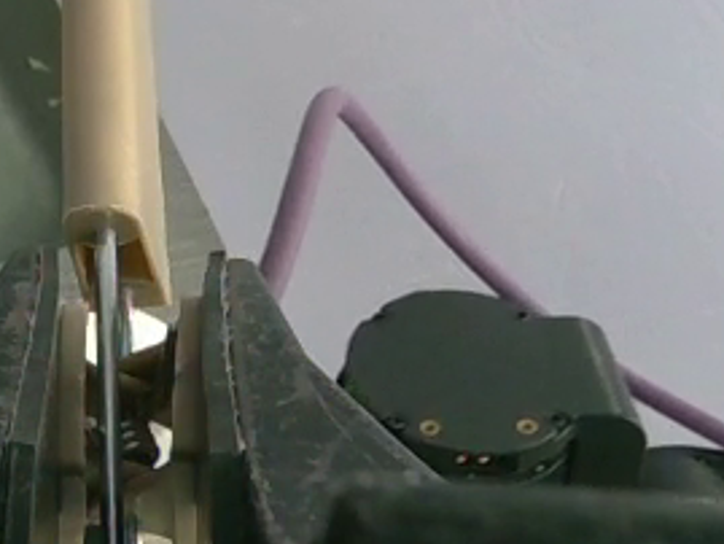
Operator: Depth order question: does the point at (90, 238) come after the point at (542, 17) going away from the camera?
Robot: Nope.
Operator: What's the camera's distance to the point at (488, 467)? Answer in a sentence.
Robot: The z-distance from the camera to the point at (488, 467) is 10.7 in.
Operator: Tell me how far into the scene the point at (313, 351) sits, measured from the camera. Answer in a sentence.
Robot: The point at (313, 351) appears at a camera distance of 35.1 in.
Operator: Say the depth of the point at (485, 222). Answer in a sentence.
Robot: Measured from the camera, the point at (485, 222) is 34.0 in away.
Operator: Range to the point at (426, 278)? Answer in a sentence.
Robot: The photo places the point at (426, 278) at a depth of 34.3 in.
